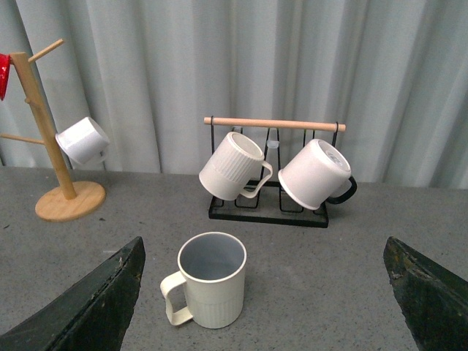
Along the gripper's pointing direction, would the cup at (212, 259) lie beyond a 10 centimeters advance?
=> Yes
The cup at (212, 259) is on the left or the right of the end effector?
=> left
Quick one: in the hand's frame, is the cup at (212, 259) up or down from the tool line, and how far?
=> Down by 23.3 centimeters
